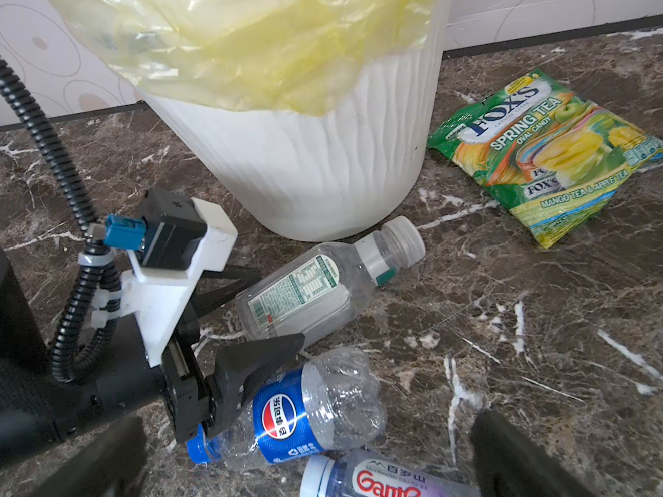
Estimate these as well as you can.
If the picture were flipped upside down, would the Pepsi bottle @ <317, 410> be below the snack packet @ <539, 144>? no
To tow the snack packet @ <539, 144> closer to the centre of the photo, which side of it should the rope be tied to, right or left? left
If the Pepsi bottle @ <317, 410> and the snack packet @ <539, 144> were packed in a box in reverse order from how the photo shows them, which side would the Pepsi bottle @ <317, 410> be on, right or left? right
